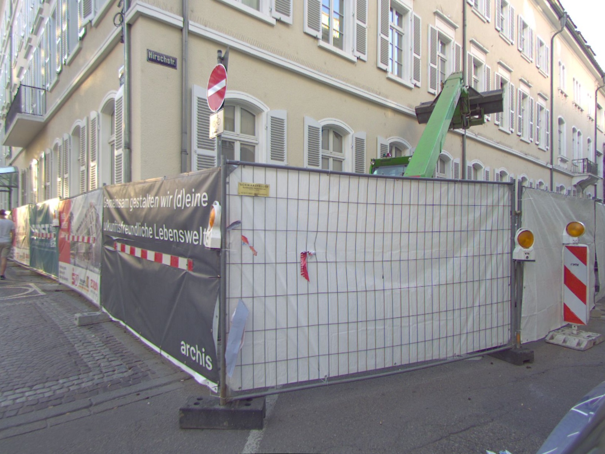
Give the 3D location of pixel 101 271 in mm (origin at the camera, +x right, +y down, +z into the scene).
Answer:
(-3054, 645, 5542)

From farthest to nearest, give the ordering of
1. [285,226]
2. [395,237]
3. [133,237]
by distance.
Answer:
1. [133,237]
2. [395,237]
3. [285,226]

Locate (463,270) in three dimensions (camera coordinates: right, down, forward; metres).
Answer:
(1.71, 0.44, 4.08)

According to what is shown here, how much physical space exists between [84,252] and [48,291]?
2.12m

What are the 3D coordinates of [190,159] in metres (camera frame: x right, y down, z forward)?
(-2.03, -1.19, 6.69)

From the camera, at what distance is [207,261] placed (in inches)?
123

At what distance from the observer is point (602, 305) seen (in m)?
7.50

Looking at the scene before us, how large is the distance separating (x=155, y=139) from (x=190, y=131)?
27.5 inches

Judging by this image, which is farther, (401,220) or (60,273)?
(60,273)

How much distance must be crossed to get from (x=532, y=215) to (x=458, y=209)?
1203mm

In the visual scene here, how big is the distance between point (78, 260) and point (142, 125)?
2829mm

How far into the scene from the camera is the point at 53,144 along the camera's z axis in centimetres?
1155

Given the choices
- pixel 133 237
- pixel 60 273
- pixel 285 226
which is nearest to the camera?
pixel 285 226

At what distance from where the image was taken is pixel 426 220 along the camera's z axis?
3.81 m

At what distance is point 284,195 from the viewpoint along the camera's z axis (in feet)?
10.3

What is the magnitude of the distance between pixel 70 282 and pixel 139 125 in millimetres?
3527

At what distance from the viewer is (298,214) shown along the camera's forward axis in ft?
10.6

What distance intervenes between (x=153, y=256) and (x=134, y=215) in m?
0.70

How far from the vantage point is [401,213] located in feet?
12.1

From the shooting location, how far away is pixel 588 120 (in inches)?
1116

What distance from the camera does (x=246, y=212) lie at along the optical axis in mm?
3000

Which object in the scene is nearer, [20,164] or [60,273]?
[60,273]

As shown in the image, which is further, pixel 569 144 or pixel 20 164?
pixel 569 144
